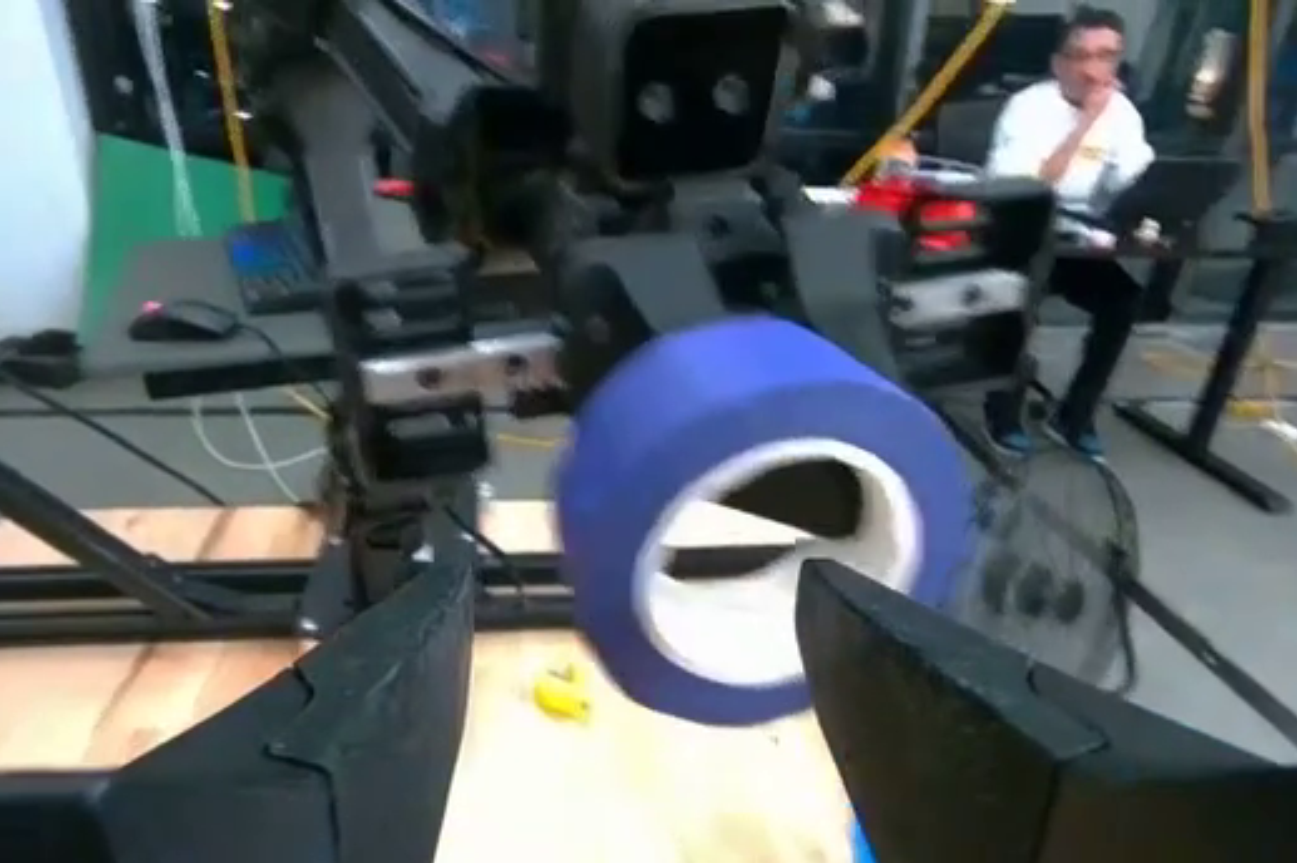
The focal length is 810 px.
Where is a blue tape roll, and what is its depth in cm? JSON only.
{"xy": [736, 400], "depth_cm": 10.8}
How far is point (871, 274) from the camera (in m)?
0.180
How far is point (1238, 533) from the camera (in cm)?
245.2
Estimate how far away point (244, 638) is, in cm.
58.4
